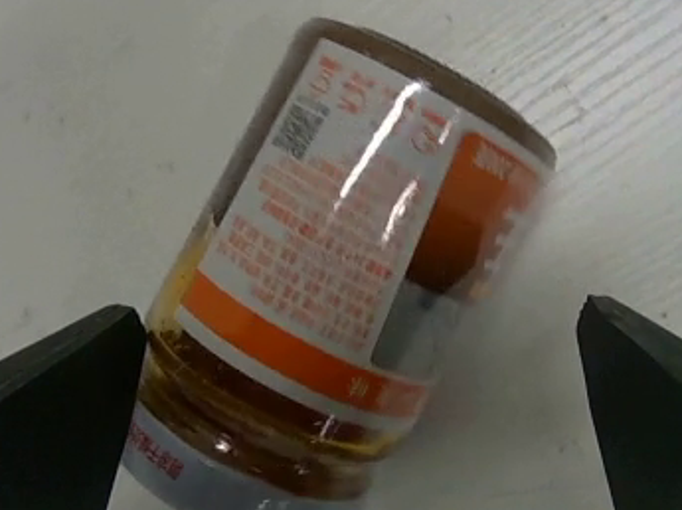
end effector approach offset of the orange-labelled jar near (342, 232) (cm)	0.7
